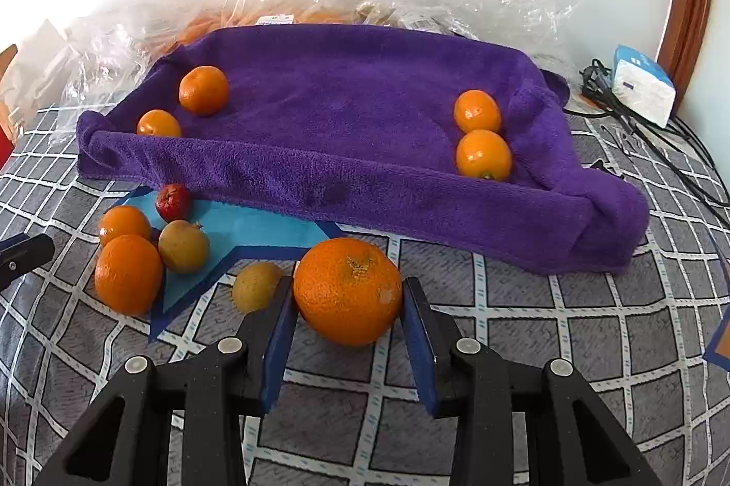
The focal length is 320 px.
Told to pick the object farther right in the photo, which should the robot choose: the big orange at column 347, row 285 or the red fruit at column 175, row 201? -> The big orange.
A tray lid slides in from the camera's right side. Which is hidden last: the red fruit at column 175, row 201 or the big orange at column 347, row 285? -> The red fruit.
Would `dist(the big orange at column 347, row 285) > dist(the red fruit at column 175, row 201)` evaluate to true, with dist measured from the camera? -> No.
